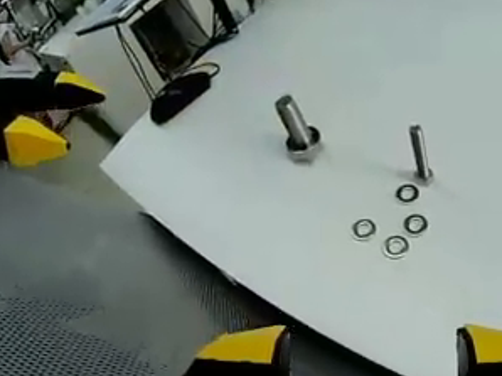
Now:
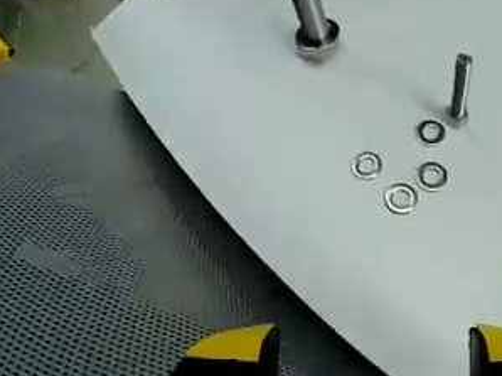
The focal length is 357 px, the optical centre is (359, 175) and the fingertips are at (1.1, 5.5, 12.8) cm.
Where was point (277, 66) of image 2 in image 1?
[272, 170]
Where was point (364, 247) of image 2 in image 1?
[374, 289]
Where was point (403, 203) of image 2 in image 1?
[398, 250]
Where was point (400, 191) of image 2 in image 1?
[394, 242]
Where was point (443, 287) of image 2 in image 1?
[444, 305]
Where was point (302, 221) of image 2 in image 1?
[320, 281]
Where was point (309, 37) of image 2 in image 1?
[296, 143]
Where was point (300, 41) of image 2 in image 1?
[290, 147]
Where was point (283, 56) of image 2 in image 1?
[277, 161]
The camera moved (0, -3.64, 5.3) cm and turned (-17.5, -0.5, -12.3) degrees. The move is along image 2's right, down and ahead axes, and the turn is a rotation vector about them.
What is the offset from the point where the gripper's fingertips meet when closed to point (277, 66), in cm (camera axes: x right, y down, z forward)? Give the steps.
Match in image 1: (272, 170)
Lens distortion: too large to triangulate
Estimated depth ≈ 27.6 cm
Right of the camera ≈ -6.7 cm
Down from the camera ≈ -8.8 cm
From the fingertips = (right, down, depth) − fingertips = (-6.7, -8.8, 27.6) − (1.1, 5.5, 12.8) = (-7.8, -14.3, 14.8) cm
Would closing now pinch that exact spot? no
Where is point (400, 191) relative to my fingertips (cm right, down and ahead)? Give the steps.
Match in image 1: (394, 242)
Lens distortion: small
Corrected for the turn = (394, 242) rotated by (17.5, 0.5, 12.3) degrees = (393, 139)
Disparity in y = 139 − 191 = -52 px
Pixels from centre = 139 − 175 = -36 px
Depth = (focal length × move down − pixels from centre × move ahead) ÷ disparity = (357 × (-3.64) − (-36) × 5.3) ÷ (-52) = (-1299.48 − (-190.8)) ÷ (-52) = -1108.68 ÷ (-52) = 21.3 cm
Right of the camera = (x − centre x) × depth ÷ focal length = (400 − 359) × 21.3 ÷ 357 = 2.4 cm
Down from the camera = (y − centre y) × depth ÷ focal length = (191 − 175) × 21.3 ÷ 357 = 1.0 cm
From the fingertips = (right, down, depth) − fingertips = (2.4, 1.0, 21.3) − (1.1, 5.5, 12.8) = (1.3, -4.5, 8.5) cm
Would closing now pinch that exact spot? no
